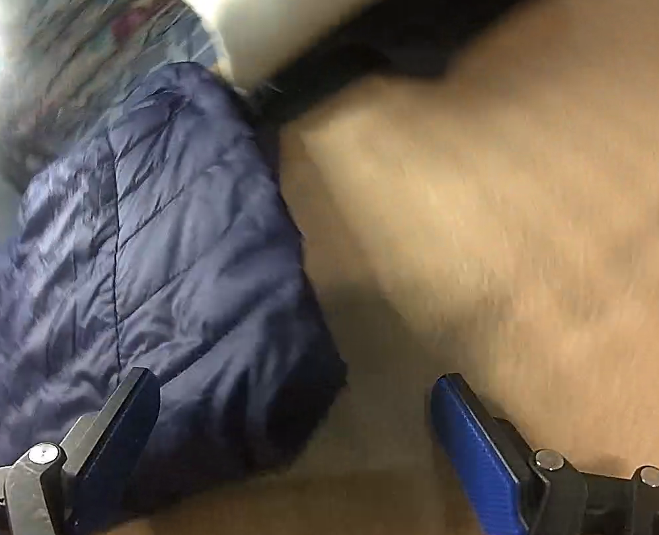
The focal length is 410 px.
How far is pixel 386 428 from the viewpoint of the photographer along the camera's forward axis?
12.3 centimetres

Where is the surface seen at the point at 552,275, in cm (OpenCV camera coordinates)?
(7.2, 0.3, 11.7)

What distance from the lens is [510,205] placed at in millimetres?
136

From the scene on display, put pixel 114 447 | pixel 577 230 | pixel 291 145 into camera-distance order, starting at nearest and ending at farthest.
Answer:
pixel 114 447
pixel 577 230
pixel 291 145

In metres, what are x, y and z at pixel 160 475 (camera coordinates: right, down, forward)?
(-0.059, 0.075, 0.123)

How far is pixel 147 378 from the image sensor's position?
0.108 meters

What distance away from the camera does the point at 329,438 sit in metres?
0.129

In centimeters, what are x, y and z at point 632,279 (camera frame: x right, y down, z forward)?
(9.5, 0.4, 10.0)

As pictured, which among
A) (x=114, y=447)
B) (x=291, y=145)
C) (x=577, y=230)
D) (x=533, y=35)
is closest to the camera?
(x=114, y=447)

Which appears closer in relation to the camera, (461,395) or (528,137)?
(461,395)

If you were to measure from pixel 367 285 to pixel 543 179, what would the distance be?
78mm

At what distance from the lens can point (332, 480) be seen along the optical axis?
122 millimetres

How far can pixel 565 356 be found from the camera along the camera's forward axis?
0.342 ft

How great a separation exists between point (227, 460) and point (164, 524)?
0.060 metres

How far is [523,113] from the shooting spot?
0.145 m

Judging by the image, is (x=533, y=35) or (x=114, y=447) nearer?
(x=114, y=447)

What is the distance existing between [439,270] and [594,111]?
91 millimetres

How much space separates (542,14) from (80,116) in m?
1.002

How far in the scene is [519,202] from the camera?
5.27 inches

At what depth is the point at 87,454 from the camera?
70 millimetres

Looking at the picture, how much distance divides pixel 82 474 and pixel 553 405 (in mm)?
121

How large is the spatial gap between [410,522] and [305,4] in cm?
19.0
